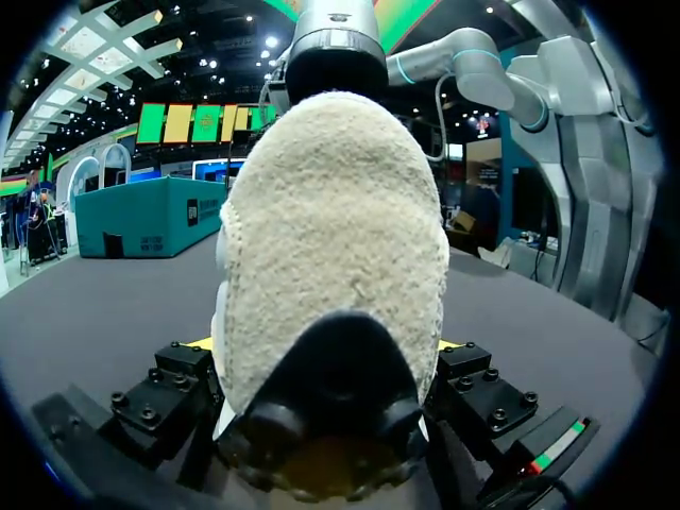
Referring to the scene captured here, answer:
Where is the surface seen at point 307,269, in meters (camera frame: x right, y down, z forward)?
(-0.006, 0.003, 0.051)

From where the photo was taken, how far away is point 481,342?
14.1cm

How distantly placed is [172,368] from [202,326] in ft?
0.364

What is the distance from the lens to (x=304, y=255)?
5.1cm

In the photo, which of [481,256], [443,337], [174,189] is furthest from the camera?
[481,256]

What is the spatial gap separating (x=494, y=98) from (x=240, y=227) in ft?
1.837

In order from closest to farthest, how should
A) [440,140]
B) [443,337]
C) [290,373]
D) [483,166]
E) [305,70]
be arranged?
[290,373] < [305,70] < [443,337] < [440,140] < [483,166]

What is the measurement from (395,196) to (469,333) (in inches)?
6.49

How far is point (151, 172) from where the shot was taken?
150.42 inches

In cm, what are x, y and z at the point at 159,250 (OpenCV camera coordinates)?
(-30.2, -0.7, 30.8)

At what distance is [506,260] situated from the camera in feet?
5.048

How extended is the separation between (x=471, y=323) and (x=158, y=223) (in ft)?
1.501

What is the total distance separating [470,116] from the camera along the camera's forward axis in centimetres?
342.8

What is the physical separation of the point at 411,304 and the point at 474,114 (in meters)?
5.241

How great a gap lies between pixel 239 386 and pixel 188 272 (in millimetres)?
276

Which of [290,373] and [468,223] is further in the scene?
[468,223]

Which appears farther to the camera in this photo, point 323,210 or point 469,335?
point 469,335

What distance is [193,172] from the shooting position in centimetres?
427.1

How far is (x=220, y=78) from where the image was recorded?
3.658m

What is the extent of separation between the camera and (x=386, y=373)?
0.047 m

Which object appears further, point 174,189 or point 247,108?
point 247,108

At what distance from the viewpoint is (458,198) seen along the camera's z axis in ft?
13.286

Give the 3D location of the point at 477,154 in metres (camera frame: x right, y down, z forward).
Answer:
(2.936, -2.027, 3.546)
